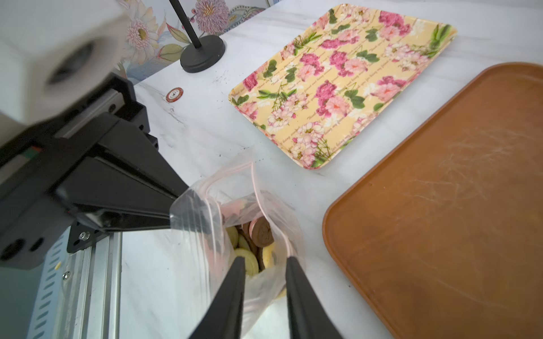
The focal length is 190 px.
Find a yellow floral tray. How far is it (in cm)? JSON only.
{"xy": [319, 91], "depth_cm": 29.3}
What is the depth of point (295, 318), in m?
0.072
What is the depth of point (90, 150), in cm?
9.4
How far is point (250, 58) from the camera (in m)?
0.396
